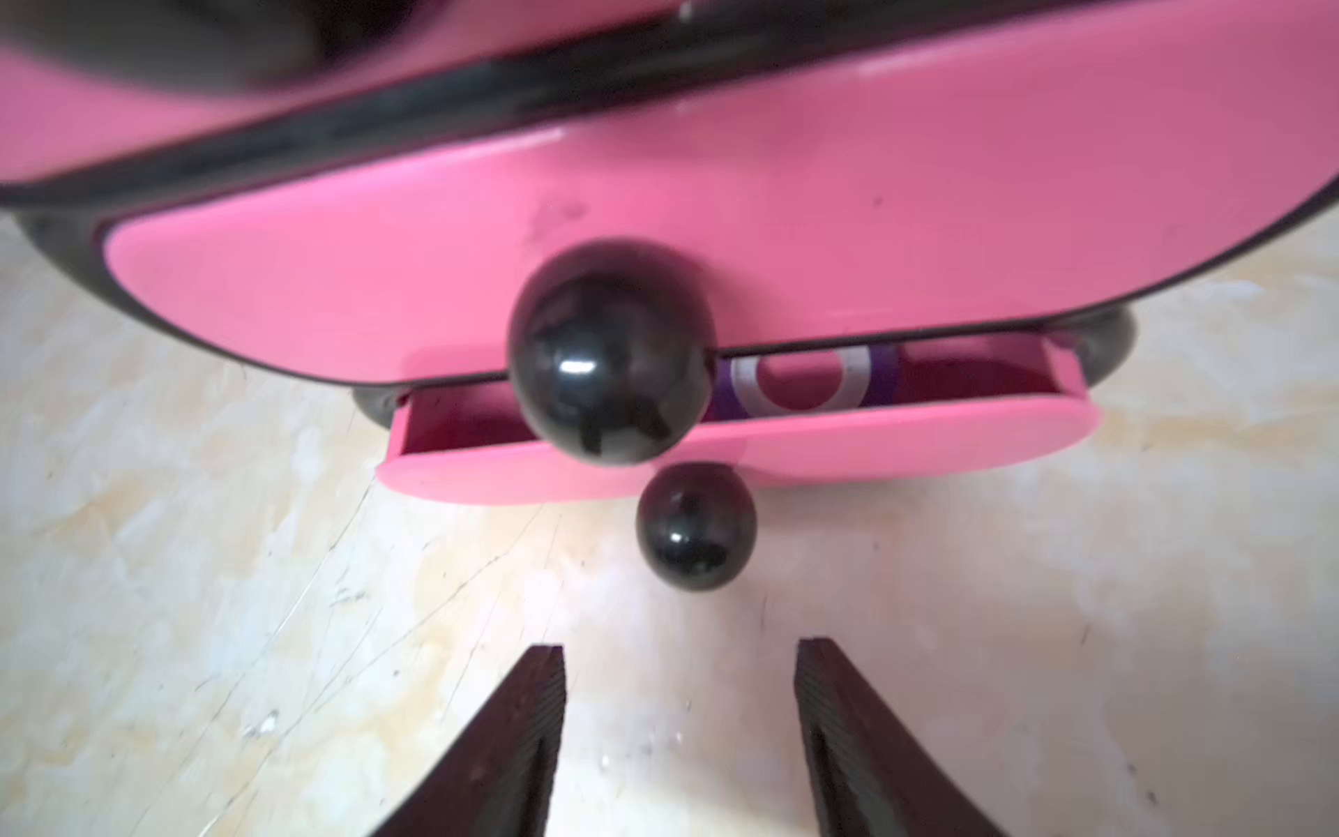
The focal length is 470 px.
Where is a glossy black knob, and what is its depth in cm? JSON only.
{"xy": [718, 538], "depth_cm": 9.9}
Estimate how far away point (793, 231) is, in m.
0.064
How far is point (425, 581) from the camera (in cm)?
17.3
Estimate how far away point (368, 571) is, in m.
0.180
